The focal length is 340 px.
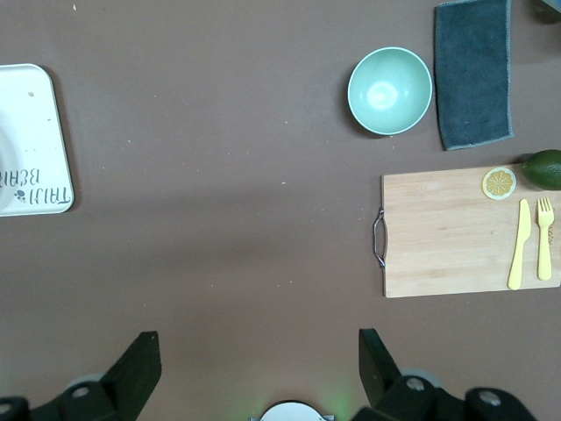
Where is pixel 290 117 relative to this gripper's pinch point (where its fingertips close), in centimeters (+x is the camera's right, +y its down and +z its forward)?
(2.5, -22.6, 43.7)

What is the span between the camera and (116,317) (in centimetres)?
69.2

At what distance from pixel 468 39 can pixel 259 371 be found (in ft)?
2.402

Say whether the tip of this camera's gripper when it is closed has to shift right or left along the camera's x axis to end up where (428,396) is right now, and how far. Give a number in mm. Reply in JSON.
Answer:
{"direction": "right", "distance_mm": 54}

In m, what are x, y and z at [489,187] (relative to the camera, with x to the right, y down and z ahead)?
(0.369, -0.044, 0.600)

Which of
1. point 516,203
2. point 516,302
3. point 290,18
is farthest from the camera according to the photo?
point 516,302

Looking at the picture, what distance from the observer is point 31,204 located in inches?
25.46

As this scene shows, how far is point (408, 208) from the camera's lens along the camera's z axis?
2.017 feet

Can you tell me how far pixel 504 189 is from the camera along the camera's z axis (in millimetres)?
599

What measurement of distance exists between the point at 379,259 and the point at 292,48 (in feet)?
1.344

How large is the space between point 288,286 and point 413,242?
0.818ft

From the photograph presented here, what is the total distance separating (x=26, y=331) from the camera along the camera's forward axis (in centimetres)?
70.7

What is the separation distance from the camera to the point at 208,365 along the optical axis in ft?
2.318

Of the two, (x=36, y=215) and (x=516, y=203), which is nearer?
(x=516, y=203)

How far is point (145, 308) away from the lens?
0.686m

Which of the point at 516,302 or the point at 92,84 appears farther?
the point at 516,302

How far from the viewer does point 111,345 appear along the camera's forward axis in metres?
0.706

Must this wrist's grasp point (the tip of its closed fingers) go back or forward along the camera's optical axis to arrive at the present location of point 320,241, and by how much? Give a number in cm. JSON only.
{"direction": "forward", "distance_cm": 48.0}

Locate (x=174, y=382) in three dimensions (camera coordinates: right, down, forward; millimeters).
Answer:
(-230, 365, 719)

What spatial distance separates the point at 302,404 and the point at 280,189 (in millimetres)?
462

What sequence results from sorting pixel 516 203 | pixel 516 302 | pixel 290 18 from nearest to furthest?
1. pixel 290 18
2. pixel 516 203
3. pixel 516 302

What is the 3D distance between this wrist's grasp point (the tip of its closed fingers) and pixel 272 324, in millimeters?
544

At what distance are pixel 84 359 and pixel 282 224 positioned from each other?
51.8 centimetres

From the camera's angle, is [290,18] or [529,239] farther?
[529,239]

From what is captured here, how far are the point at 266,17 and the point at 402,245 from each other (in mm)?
467

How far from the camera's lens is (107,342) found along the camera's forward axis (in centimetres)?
70.5

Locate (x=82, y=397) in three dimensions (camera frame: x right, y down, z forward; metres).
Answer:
(-0.060, 0.055, 0.100)
